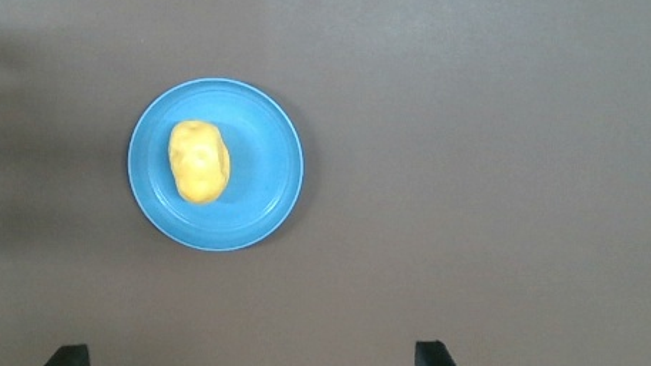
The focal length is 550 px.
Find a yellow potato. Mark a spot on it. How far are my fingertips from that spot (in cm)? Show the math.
Where the fingertips would meet: at (253, 352), depth ≈ 16.4 cm
Yellow potato: at (198, 155), depth ≈ 58.3 cm
Forward = object depth - fingertip depth = 58.3 - 16.4 = 41.9 cm
Right of the fingertips ≈ -8.5 cm
Down from the fingertips ≈ -5.5 cm
Distance = sqrt(forward^2 + right^2 + down^2) = sqrt(41.9^2 + (-8.5)^2 + (-5.5)^2) = 43.1 cm
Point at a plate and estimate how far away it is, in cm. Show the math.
Position in the image: (255, 202)
Edges: (128, 164), (302, 164)
Size in the image = 302 - 128 = 174 px
True size ≈ 20.0 cm
Depth = focal length * true size / size in the image = 550 * 20.0 / 174 = 63.2 cm
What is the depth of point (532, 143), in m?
0.631
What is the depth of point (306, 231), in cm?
65.6
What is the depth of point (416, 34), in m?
0.617
